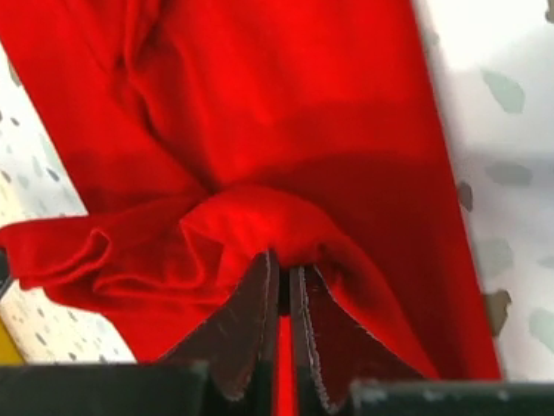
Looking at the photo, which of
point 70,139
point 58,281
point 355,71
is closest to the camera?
point 355,71

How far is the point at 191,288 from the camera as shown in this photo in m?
0.212

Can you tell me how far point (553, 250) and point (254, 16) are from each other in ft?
0.342

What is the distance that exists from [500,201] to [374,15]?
2.28 inches

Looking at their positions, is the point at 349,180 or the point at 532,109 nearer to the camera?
the point at 532,109

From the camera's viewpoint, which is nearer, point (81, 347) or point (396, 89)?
point (396, 89)

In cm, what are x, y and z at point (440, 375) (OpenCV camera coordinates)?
(5.3, 5.4, 18.5)

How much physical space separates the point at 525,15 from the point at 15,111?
28.3 cm

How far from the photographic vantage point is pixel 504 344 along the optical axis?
17.2cm

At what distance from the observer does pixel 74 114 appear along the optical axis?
259 mm

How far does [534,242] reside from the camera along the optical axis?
14.9 cm

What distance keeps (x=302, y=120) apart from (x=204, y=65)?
4.1 centimetres

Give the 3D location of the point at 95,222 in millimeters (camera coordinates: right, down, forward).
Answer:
(-72, 5, 232)

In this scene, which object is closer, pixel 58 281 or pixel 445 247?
pixel 445 247

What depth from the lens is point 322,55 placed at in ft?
0.523

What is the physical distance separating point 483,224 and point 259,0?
0.089 m

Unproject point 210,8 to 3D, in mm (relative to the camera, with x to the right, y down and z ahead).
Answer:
(-20, -61, 175)

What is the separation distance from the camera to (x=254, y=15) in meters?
0.169

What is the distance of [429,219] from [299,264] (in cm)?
4.6

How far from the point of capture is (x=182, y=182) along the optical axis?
22.1cm

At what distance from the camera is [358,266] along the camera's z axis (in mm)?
155

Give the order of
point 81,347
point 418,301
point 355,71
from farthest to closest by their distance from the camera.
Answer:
point 81,347 → point 418,301 → point 355,71

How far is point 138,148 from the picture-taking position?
23.3 centimetres
